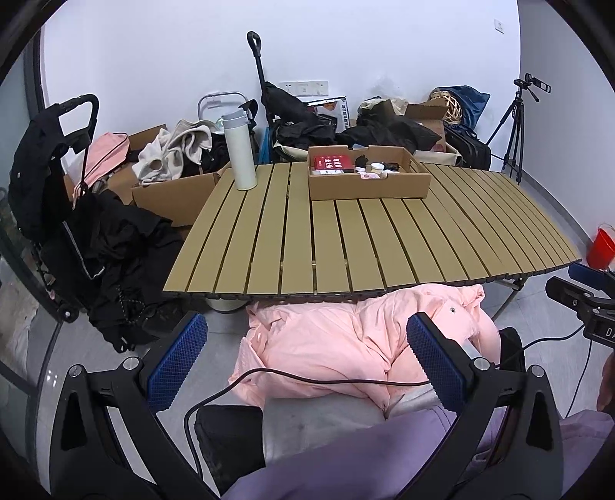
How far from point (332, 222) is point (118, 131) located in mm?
1577

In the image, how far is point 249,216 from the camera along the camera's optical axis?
542mm

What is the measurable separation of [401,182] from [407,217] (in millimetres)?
92

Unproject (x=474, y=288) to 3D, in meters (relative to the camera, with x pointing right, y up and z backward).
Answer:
(0.312, -0.080, -0.349)

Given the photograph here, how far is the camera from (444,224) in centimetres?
48.8

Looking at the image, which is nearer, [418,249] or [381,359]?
[381,359]

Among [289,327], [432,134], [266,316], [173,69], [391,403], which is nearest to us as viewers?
[391,403]

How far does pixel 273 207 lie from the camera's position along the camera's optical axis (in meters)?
0.564

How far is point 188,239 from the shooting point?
49.3cm

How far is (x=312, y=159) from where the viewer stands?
692mm

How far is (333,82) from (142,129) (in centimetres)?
117.5

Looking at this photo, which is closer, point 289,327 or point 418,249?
point 289,327

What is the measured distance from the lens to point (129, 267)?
62.9cm

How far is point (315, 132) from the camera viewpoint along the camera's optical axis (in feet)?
2.768

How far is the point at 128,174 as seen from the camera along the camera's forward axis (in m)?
0.896

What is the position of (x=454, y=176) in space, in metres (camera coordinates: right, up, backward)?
(0.512, 0.237, -0.673)

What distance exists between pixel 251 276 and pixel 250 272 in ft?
0.038
